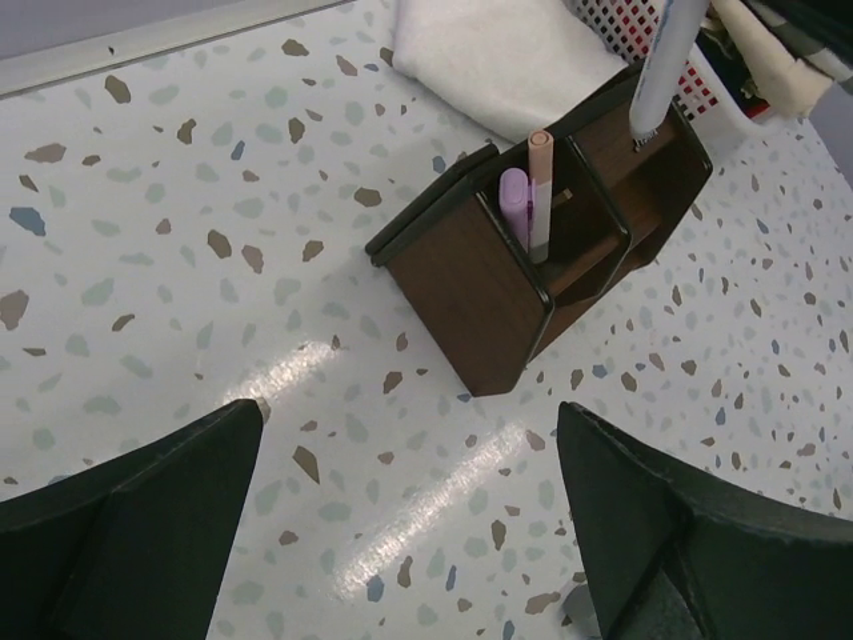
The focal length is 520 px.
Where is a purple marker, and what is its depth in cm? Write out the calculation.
Location: (513, 203)
Opposite edges: (514, 168), (514, 235)
Span in pixels = 235 − 168 = 67 px
Physical span ≈ 3.4 cm
Distance = focal length × physical span / span in pixels = 520 × 3.4 / 67 = 26.4 cm
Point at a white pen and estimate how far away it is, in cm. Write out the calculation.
Location: (663, 60)
Opposite edges: (645, 62), (680, 76)
Span in pixels = √((680 − 645)² + (76 − 62)²) = 38 px
Physical span ≈ 1.3 cm
Distance = focal length × physical span / span in pixels = 520 × 1.3 / 38 = 17.8 cm
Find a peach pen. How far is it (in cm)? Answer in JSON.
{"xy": [539, 180], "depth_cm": 26.8}
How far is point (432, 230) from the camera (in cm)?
30.8
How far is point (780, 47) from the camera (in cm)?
43.2
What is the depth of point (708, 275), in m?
0.525
